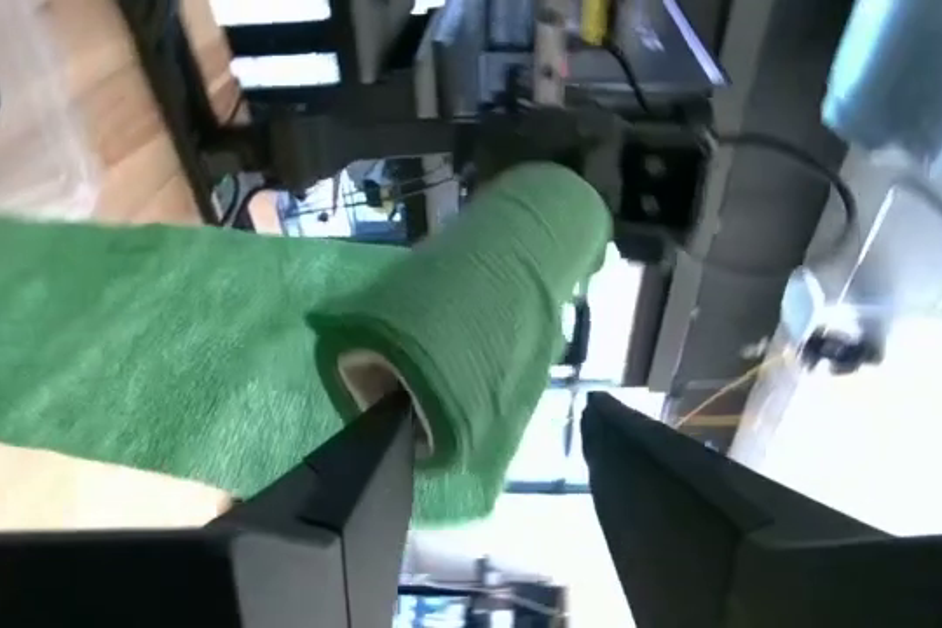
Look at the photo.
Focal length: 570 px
Find the depth of the pale core at (375, 370). I need it in centimetres. Digits only. Answer: 11.3
Please say whether the pale core at (375, 370) lies to the right of the robot's hand. Write 1 for yes and 0 for no. Answer: 0
In the wrist camera's image, what's the vertical gap between the pale core at (375, 370) and the gripper's pointing direction? I need it in centimetres. Answer: 0.6 up
